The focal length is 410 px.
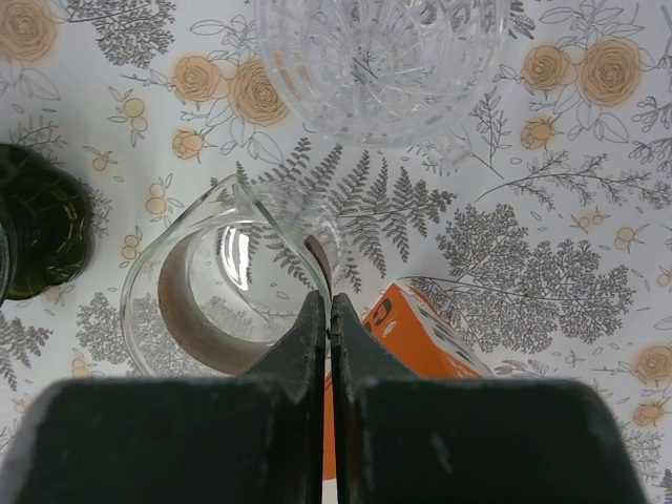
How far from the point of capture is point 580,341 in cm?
28.7

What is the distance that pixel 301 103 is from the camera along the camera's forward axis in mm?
253

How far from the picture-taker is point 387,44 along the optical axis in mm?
248

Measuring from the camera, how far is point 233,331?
0.916ft

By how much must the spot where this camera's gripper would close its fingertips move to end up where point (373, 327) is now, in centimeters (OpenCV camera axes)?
(2.6, 2.7, 10.1)

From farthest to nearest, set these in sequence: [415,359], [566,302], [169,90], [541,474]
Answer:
1. [566,302]
2. [169,90]
3. [415,359]
4. [541,474]

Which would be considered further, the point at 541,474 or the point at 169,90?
the point at 169,90

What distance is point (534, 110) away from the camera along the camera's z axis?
25.7cm

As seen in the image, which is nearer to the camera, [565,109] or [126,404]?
[126,404]

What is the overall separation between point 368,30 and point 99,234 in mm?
213

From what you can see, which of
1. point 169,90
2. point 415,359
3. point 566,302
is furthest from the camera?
point 566,302

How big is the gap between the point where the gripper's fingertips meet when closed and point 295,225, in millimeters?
123

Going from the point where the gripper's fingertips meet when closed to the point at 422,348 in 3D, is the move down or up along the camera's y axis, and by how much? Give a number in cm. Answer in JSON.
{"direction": "down", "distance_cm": 2.6}

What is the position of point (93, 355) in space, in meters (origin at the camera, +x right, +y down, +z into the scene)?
(-0.166, 0.070, 0.282)

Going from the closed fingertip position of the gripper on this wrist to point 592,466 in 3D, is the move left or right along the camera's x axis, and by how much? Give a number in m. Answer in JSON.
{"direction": "right", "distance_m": 0.021}

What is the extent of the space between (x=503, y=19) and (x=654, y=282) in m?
0.203

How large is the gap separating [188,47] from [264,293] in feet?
0.523

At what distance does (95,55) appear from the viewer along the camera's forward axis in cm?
24.6

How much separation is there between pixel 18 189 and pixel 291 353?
0.227m

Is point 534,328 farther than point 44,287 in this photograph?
Yes

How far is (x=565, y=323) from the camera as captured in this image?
0.284 metres

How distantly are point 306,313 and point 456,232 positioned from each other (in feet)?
0.582

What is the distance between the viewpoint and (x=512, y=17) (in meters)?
0.247

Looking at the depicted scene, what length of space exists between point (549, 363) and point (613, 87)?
0.613 feet

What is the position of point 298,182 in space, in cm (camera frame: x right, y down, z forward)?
(-2.3, -4.5, 26.3)

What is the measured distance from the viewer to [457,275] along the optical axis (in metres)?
0.276

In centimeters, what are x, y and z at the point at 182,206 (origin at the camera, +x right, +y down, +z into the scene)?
(-9.8, -3.0, 26.4)
